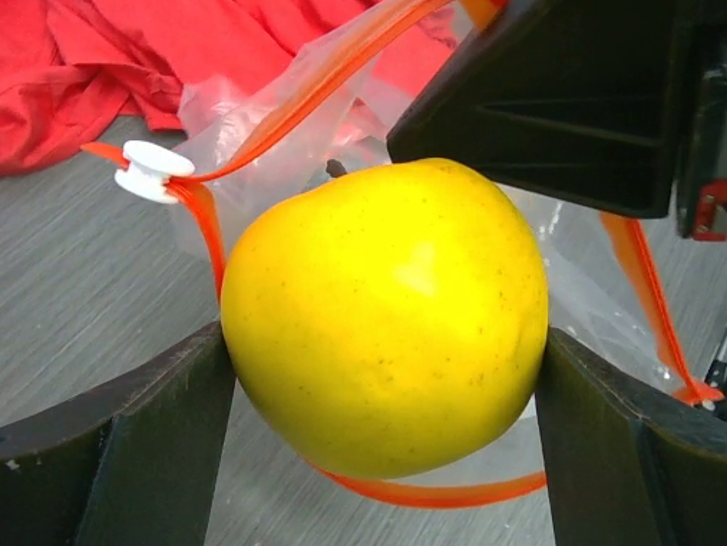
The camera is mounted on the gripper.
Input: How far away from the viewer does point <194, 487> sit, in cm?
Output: Roughly 12.0 centimetres from the viewpoint.
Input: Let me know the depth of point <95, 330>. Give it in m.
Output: About 0.331 metres.
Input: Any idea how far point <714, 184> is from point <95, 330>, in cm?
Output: ~31.9 centimetres
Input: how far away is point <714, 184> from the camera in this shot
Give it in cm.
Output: Roughly 11.6 centimetres from the viewpoint.
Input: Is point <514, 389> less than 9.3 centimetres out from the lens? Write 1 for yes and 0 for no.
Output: 0
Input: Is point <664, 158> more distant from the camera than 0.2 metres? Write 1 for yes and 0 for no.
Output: 0
